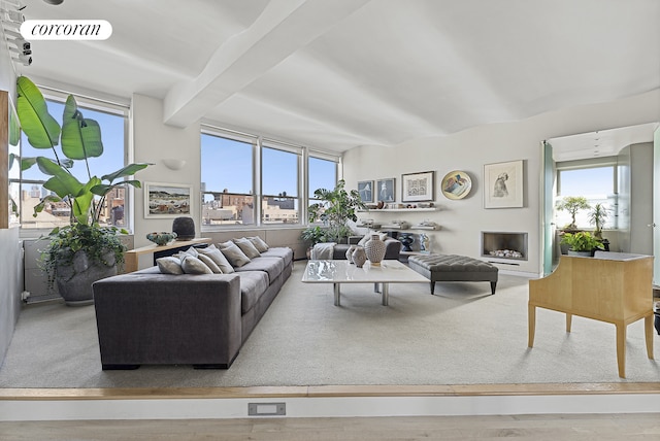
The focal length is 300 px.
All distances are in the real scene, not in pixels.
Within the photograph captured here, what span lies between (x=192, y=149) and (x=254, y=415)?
4597 mm

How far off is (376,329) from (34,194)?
4547mm

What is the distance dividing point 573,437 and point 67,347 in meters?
3.35

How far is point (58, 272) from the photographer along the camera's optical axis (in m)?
3.37

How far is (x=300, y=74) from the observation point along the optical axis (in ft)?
12.2

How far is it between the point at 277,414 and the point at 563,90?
500 cm

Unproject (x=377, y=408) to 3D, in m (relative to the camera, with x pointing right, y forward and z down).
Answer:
(0.26, 1.67, 1.03)

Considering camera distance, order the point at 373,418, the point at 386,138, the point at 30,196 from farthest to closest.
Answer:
the point at 386,138 → the point at 30,196 → the point at 373,418

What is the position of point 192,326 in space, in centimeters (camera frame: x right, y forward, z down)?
(-90, 198, 69)

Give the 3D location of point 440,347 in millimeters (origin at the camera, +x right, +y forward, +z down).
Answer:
(846, 2320, 972)

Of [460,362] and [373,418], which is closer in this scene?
[373,418]

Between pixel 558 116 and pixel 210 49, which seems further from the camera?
pixel 558 116

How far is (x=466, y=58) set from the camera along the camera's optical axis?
3.28m

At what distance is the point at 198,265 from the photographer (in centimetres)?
222

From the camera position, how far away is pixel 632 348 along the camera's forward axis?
232 centimetres

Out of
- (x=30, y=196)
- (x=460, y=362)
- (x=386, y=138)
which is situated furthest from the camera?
(x=386, y=138)

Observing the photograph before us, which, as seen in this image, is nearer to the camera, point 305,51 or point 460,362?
point 460,362

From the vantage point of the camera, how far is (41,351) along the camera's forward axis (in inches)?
90.3

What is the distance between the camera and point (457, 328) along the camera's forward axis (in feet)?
8.96

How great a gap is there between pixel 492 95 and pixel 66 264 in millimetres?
5705

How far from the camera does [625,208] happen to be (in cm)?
486

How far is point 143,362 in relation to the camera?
199cm

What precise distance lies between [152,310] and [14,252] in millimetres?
2293
